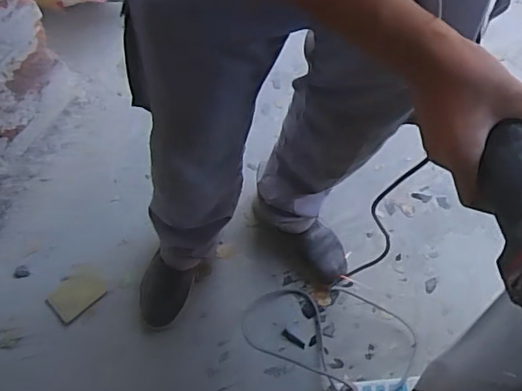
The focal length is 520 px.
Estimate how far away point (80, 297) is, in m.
1.085
